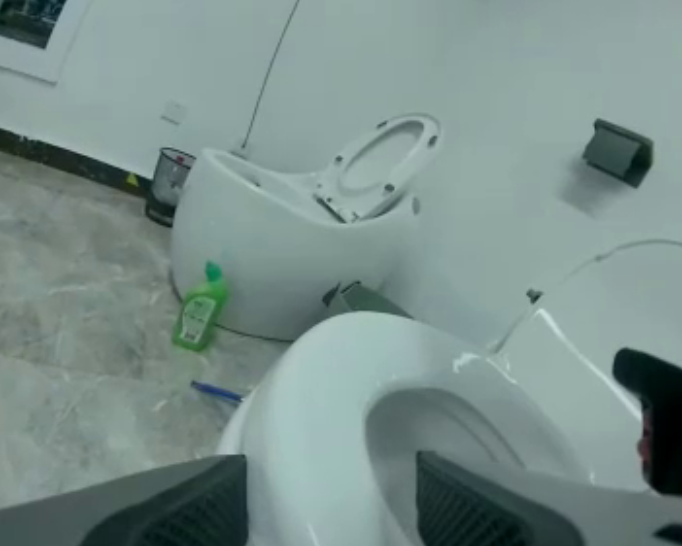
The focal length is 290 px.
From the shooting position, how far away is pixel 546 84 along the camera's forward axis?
34.93 inches

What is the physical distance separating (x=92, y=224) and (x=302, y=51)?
43.12 inches

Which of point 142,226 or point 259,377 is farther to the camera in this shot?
point 142,226

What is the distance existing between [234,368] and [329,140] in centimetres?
118.4

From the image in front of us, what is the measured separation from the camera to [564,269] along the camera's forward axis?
0.717 metres

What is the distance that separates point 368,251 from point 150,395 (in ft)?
2.051

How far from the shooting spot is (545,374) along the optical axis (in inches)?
16.57

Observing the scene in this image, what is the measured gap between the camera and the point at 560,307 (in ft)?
1.476

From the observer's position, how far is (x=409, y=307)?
1.089 m

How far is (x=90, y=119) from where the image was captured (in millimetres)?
931

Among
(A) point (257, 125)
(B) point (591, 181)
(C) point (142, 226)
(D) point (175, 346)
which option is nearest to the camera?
(D) point (175, 346)

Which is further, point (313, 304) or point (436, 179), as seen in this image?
point (436, 179)

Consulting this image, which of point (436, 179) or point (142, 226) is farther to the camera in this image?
point (436, 179)

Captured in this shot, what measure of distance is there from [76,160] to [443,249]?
1.541 meters

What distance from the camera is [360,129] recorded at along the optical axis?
4.761 feet

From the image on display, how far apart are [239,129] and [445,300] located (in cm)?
113.3

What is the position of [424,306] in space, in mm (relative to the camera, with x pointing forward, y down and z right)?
(1040, 117, 305)

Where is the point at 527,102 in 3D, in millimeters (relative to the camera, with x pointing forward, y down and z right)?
(935, -657, 692)

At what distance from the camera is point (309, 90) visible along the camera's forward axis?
1259mm

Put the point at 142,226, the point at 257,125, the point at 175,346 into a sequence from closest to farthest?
the point at 175,346 → the point at 142,226 → the point at 257,125

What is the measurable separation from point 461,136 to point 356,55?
0.632 metres

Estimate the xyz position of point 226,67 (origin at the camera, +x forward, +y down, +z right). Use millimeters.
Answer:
(1071, -875, -469)

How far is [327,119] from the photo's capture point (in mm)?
1365
